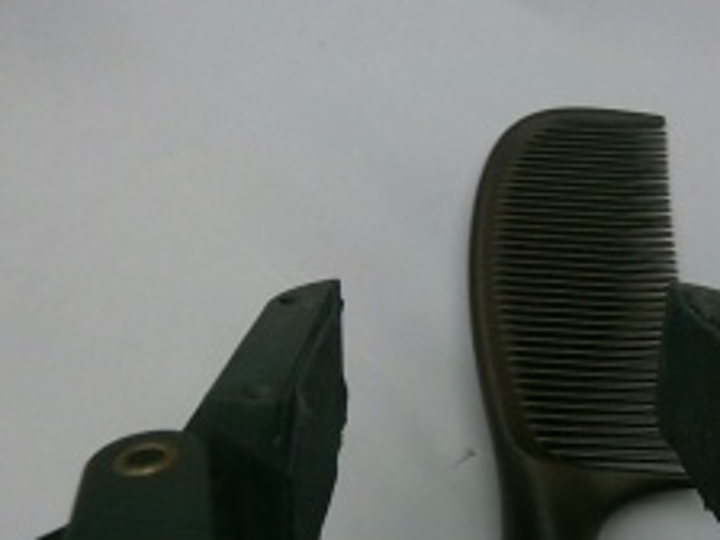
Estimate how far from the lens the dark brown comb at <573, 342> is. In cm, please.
16.0 cm
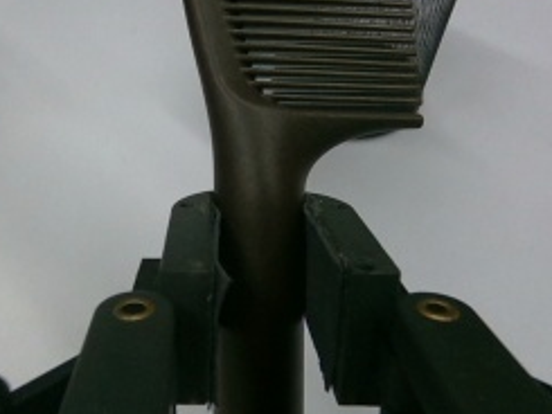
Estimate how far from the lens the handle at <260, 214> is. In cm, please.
8.4 cm
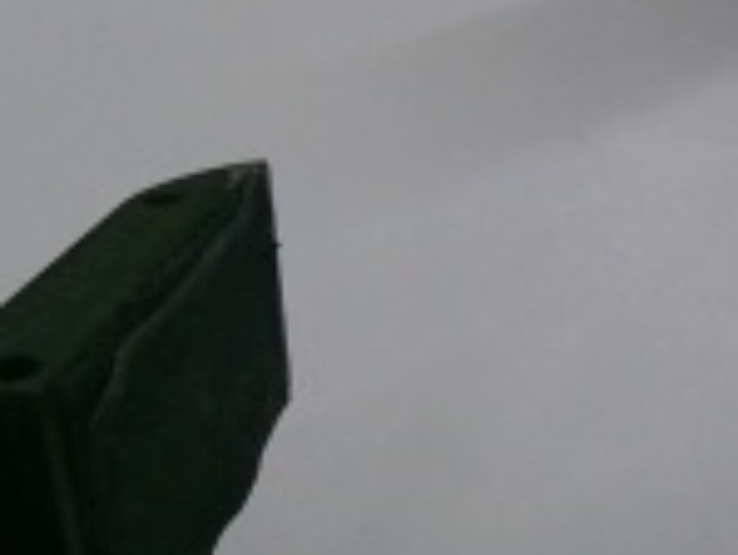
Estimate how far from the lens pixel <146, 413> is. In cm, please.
8.2 cm
